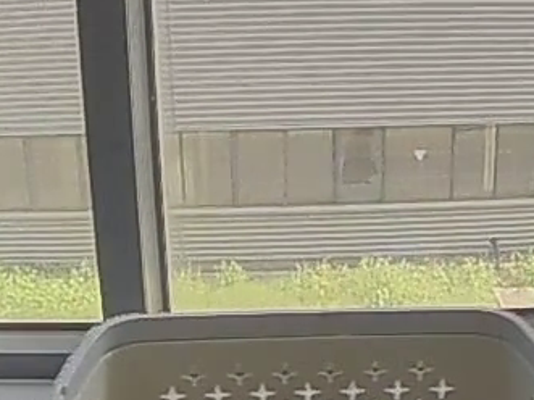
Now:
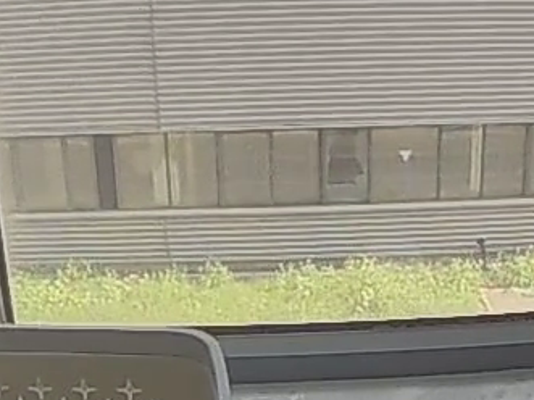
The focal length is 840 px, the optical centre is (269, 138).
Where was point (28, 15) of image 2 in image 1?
[209, 4]
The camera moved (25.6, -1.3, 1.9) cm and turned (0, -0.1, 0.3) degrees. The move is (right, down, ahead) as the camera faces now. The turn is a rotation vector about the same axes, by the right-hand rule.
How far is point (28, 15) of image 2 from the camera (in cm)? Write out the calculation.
Match in image 1: (209, 4)
Lens distortion: too large to triangulate
Depth by eye: about 115.0 cm
